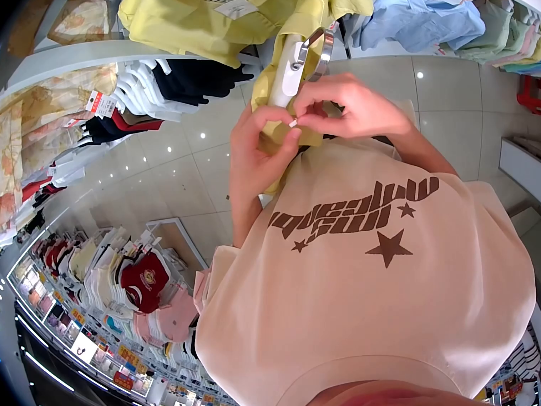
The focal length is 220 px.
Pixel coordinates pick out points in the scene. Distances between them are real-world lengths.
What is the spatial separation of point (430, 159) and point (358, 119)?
155mm

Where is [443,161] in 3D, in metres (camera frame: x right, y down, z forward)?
(0.299, -0.074, 0.290)

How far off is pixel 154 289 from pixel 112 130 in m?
1.33

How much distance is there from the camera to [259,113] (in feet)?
0.80

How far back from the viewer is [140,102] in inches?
28.02

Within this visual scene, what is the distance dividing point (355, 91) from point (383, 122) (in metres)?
0.06

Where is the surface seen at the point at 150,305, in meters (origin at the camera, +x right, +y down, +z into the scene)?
(-1.054, 0.859, 1.520)

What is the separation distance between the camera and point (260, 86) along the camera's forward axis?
0.25 metres

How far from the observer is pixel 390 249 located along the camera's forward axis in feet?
0.64

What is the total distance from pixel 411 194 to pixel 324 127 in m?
0.14

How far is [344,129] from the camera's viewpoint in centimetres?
24.0

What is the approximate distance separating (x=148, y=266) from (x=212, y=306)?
5.640ft

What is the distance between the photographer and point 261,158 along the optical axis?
0.892ft

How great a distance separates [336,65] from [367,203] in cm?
137.5

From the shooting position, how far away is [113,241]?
1.75m

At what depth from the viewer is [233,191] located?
31.7 centimetres

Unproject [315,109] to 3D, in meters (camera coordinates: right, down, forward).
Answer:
(0.060, -0.131, 0.282)

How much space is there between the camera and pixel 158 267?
66.44 inches
